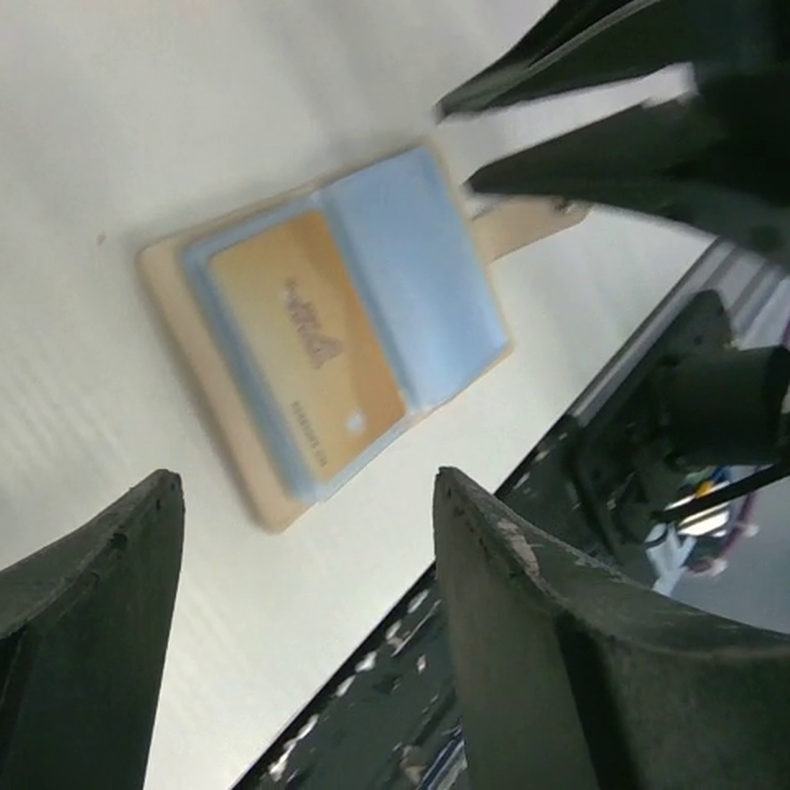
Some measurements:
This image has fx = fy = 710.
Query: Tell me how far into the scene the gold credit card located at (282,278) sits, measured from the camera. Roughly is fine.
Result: 0.24 metres
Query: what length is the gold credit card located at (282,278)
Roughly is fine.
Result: 0.08 metres
